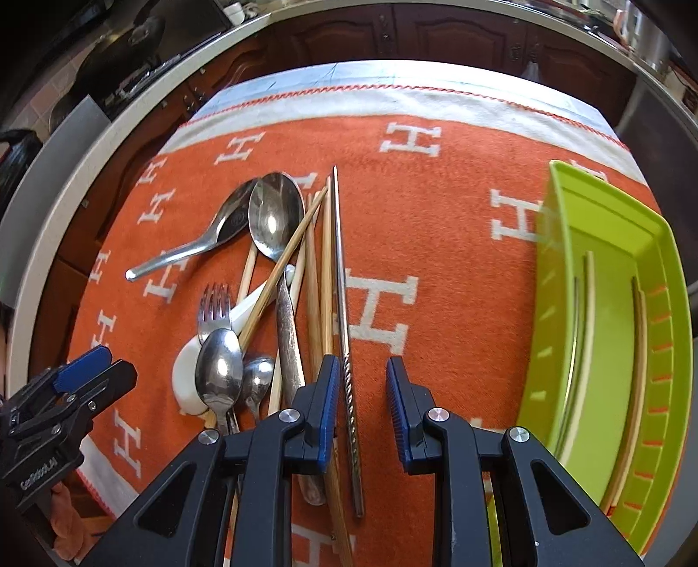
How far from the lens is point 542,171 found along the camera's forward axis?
6.43 inches

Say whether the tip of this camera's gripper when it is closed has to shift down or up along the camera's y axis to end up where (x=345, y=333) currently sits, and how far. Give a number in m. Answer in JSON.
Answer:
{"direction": "up", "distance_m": 0.019}

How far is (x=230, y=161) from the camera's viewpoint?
0.219 meters

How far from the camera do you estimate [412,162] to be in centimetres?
18.0

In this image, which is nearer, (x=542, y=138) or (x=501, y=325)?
(x=501, y=325)

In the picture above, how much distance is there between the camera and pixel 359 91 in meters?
0.234

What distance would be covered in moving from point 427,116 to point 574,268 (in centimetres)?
18.0

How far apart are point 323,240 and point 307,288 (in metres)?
0.033

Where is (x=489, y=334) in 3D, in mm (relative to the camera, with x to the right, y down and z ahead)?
(68, 19, 130)

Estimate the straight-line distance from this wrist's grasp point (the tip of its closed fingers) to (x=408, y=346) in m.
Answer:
0.027

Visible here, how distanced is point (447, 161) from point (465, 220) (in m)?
0.057

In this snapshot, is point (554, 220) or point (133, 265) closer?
point (554, 220)

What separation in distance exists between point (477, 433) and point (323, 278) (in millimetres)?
112

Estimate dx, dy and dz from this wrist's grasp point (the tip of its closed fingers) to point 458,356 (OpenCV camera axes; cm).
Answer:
(4.9, -0.7, 0.0)

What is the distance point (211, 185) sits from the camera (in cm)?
21.0

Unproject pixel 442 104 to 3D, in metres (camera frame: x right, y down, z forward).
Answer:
(0.081, -0.193, 0.207)

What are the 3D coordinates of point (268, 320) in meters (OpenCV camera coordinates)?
(-0.055, 0.013, 0.152)

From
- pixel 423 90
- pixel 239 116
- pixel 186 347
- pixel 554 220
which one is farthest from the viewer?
pixel 239 116

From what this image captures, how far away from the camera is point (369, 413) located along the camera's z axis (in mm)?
126

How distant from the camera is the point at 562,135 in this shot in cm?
17.8

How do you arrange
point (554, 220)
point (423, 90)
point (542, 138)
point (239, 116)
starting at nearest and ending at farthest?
1. point (554, 220)
2. point (542, 138)
3. point (423, 90)
4. point (239, 116)

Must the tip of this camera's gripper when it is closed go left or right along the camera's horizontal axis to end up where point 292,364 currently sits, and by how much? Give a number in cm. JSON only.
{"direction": "left", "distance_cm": 3.6}

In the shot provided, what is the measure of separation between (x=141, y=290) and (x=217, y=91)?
53.3cm

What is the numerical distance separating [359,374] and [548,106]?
363mm

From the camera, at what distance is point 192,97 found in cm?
35.2

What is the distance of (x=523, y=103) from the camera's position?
0.668 ft

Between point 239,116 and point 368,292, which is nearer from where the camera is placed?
point 368,292
